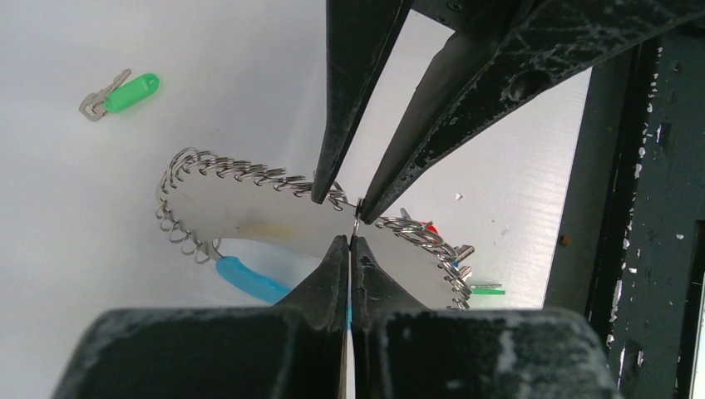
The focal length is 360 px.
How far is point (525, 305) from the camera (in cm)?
23.3
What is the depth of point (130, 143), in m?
0.286
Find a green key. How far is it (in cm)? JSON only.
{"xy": [130, 93], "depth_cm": 29.1}
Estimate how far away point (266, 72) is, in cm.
28.8
